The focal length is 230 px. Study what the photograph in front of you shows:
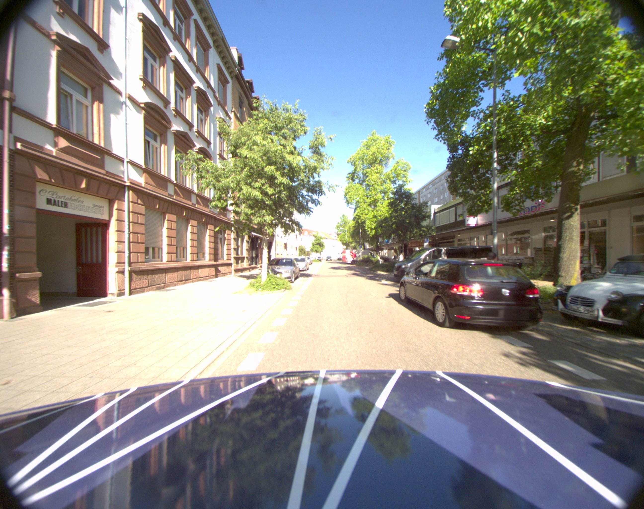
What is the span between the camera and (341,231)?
71.7 meters

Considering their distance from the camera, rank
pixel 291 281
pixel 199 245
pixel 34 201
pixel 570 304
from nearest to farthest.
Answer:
pixel 570 304 < pixel 34 201 < pixel 291 281 < pixel 199 245

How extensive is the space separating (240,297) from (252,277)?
7377 millimetres

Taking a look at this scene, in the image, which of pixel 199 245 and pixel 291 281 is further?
pixel 199 245

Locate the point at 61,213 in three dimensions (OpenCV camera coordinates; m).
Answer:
(-7.56, -1.25, 6.53)

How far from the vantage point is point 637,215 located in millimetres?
10031

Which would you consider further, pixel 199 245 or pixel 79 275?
pixel 199 245

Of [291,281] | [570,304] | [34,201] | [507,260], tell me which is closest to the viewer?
[570,304]

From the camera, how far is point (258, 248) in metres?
24.9

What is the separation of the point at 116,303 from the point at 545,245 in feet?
73.0

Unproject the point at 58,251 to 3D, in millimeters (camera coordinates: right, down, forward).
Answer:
(-9448, -204, 8081)

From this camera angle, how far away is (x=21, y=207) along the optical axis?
552cm

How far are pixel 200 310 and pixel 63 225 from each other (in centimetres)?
628

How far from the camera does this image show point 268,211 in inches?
382

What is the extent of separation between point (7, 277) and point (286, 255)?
34915mm

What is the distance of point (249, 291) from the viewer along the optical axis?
1017cm

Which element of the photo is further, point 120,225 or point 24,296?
point 120,225

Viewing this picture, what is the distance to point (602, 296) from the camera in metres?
4.45

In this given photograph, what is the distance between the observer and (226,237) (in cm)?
1677

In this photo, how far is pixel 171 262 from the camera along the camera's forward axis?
35.1 ft

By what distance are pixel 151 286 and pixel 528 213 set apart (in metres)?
19.8

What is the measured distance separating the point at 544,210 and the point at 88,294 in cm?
2090

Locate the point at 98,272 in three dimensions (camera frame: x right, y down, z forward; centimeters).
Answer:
(-786, 53, 791)
